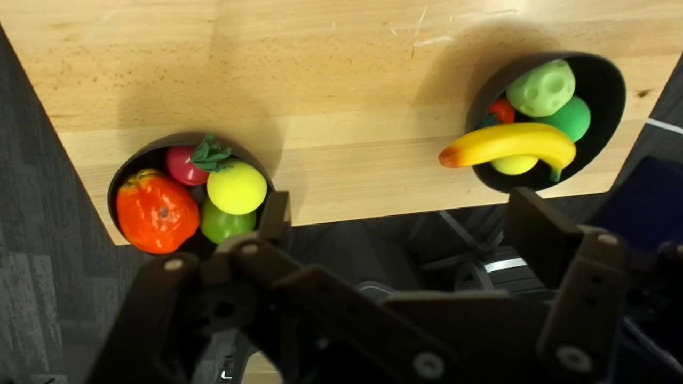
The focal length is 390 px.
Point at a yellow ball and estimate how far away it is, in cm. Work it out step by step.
Location: (514, 166)
Endpoints: (491, 165), (534, 165)
Size in pixels = 534 − 491 = 43 px
Physical size ≈ 4.9 cm
Distance from the camera = focal length × physical size / size in pixels = 390 × 4.9 / 43 = 44.4 cm
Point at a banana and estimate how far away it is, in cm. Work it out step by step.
Location: (513, 143)
Endpoints: (456, 140), (575, 155)
Size in pixels = √((575 − 456)² + (155 − 140)²) = 120 px
Physical size ≈ 13.5 cm
Distance from the camera = focal length × physical size / size in pixels = 390 × 13.5 / 120 = 43.9 cm
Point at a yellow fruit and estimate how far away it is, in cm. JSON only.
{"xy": [237, 186], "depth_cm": 39.8}
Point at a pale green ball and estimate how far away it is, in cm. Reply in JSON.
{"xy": [541, 87], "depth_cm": 40.3}
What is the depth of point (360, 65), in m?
0.402
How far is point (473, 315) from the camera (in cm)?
8.7
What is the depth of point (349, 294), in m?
0.085
